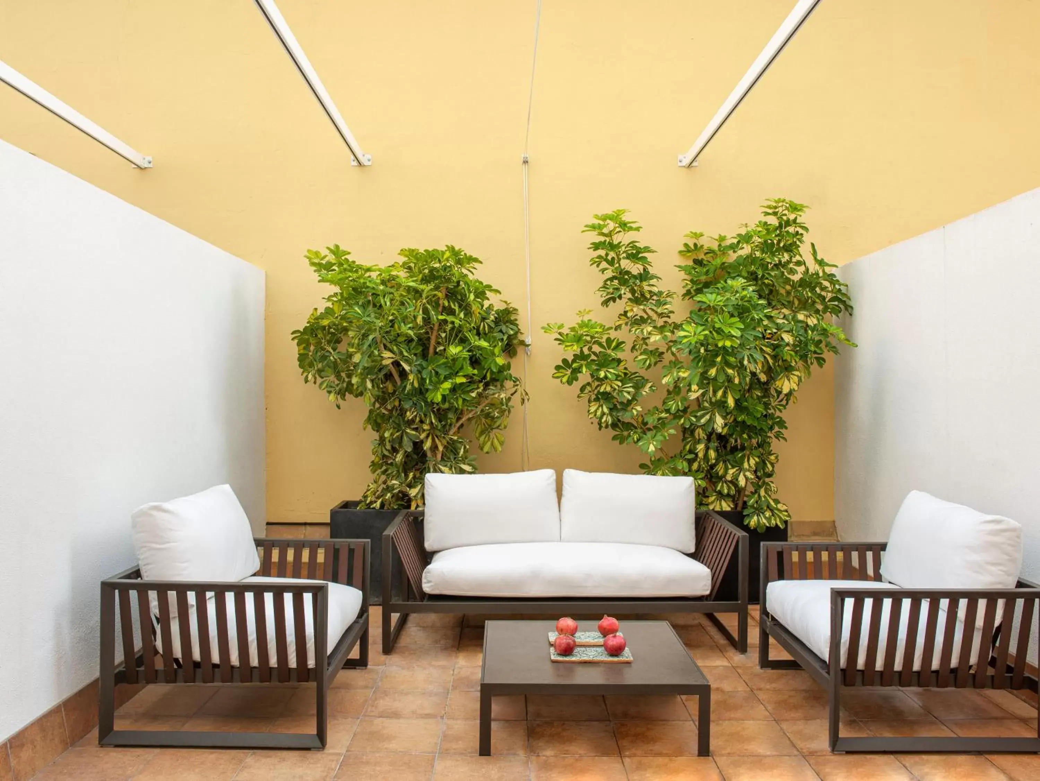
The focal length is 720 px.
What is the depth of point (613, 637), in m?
2.910
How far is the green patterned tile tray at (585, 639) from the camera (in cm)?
308.4
